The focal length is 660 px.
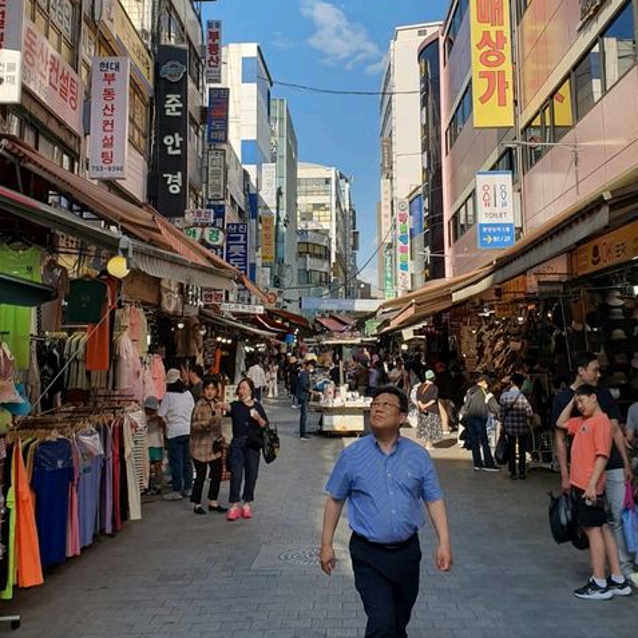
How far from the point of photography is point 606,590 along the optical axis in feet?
18.0

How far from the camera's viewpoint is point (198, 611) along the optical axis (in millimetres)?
5233

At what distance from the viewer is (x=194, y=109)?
2439 cm

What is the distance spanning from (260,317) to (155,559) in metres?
19.4

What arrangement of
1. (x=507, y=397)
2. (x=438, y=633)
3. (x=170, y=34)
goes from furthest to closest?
(x=170, y=34), (x=507, y=397), (x=438, y=633)

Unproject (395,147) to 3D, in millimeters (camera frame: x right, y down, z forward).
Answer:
(6274, -14152, 55415)

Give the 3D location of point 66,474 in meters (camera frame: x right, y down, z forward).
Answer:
(-2.30, 1.41, 5.95)

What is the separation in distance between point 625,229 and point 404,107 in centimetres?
5050

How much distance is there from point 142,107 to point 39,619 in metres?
15.2

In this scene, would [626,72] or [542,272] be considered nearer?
[542,272]

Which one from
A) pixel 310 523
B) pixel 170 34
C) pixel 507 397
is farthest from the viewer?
pixel 170 34

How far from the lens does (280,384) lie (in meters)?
39.2

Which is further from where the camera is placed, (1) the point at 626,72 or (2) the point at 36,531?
(1) the point at 626,72

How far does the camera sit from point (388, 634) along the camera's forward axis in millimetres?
3415

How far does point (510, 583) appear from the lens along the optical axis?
5865mm

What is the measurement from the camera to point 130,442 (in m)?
7.76

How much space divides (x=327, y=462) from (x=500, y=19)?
39.7 feet

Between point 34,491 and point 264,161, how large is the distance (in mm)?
52649

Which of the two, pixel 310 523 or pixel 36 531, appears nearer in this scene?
pixel 36 531

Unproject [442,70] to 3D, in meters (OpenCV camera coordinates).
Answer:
(5.77, -11.70, 31.64)

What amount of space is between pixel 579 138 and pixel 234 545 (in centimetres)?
1093

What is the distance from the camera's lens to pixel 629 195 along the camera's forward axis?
6036 mm

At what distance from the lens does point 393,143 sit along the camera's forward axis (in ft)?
186
